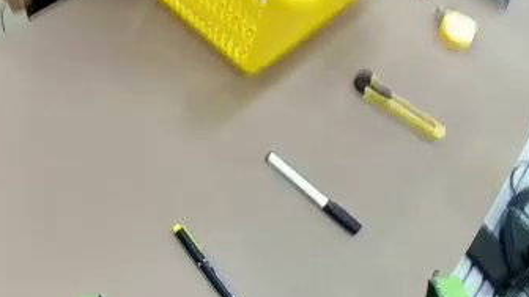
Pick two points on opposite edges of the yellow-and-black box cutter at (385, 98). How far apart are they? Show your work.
Real size ≈ 14.4 cm
Edges: (356, 77), (441, 139)
Size in pixels = √((441 - 356)² + (139 - 77)²) = 105 px
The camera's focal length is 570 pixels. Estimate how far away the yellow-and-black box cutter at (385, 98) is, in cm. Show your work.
Distance from the camera = focal length × real size / size in pixels = 570 × 14.4 / 105 = 78.2 cm
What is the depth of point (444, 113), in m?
0.773
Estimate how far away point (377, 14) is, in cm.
84.7
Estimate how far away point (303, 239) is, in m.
0.617
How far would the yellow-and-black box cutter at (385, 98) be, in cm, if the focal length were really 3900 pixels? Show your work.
Distance from the camera = focal length × real size / size in pixels = 3900 × 14.4 / 105 = 534.9 cm
